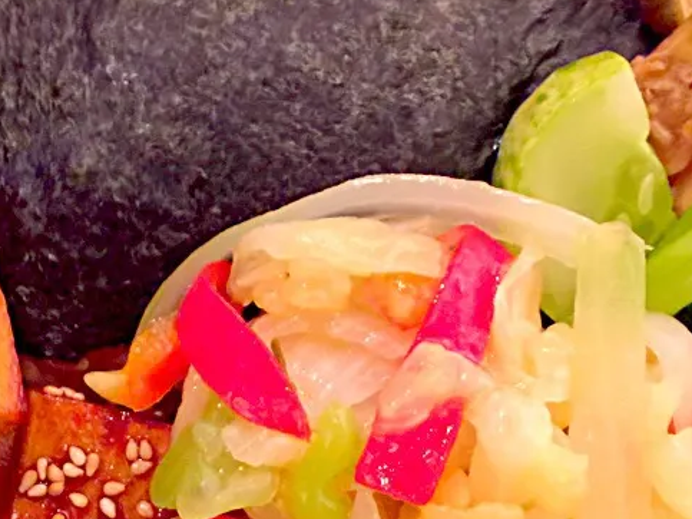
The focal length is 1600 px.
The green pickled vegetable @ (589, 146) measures 2.8 cm across.
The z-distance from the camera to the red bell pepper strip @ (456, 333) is 21.1 cm.
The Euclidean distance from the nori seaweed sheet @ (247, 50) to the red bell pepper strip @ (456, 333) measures 6.0 cm.
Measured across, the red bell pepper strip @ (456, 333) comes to 0.9 cm.
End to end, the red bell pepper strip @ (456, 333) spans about 3.6 cm.
